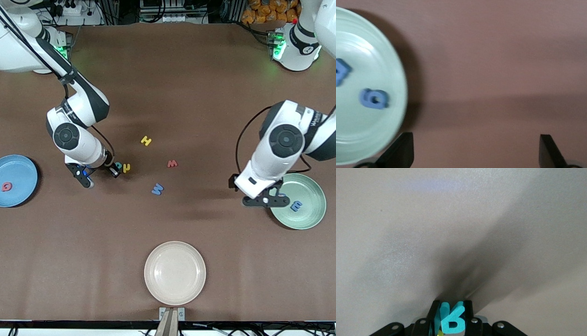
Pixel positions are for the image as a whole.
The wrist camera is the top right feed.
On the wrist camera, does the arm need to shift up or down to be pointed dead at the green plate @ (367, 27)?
up
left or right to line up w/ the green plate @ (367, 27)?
left
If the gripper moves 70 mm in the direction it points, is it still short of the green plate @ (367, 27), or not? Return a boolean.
true
